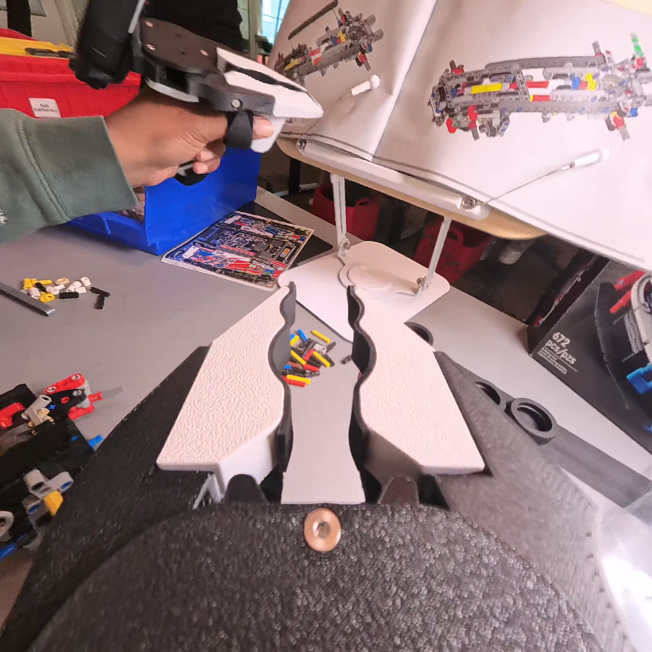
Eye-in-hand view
(1) What's the 3D distance point (77, 366) to point (494, 368)? (Unit: centimeters)
Solution: 42.3 centimeters
(2) Point (566, 110) is less than 11 centimeters from camera, true? Reply YES or NO.
Solution: NO
(3) Is point (494, 368) farther from the camera than point (225, 397)? Reply YES or NO.
Solution: YES
(4) How far are point (122, 302) and point (225, 397) from each other? (Unit: centimeters)
Solution: 34.0 centimeters
(5) Tell me how far into the scene point (188, 53) sits, measured from the camera. (Unit: centimeters)
Solution: 22.5 centimeters
(6) Is point (246, 328) in excess of 6 centimeters from the lens? Reply YES or NO.
Solution: YES
